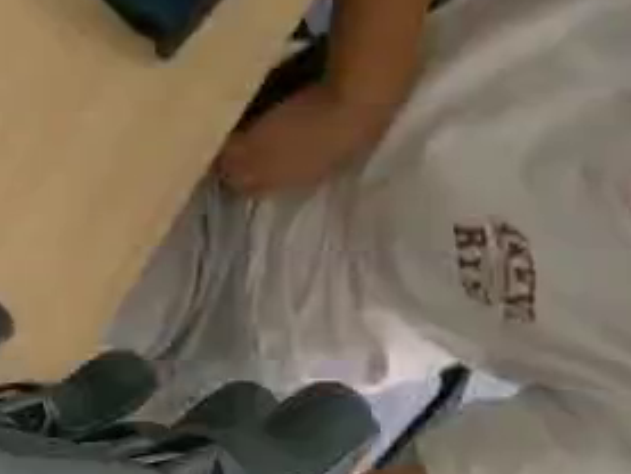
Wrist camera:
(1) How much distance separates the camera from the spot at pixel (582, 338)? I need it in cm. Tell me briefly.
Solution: The spot at pixel (582, 338) appears at a camera distance of 76.6 cm.
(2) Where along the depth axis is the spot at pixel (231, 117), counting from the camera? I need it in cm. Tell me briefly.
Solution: The depth of the spot at pixel (231, 117) is 66.9 cm.
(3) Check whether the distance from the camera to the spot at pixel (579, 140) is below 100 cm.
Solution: yes
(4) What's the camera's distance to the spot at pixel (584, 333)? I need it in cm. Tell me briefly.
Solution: From where the picture was taken, the spot at pixel (584, 333) is about 76.5 cm away.
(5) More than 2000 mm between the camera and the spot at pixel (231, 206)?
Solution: no
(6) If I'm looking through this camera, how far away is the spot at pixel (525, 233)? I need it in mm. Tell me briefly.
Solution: The estimated depth of the spot at pixel (525, 233) from the camera is 763 mm.
